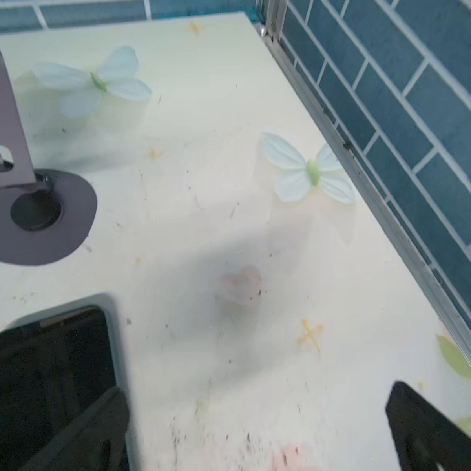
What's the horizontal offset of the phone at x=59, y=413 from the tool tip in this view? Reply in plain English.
It comes to 12.1 centimeters to the left.

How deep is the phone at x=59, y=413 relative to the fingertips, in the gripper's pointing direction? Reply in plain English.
Approx. 4.2 centimeters.

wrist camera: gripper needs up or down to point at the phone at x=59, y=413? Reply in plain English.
Direction: down.

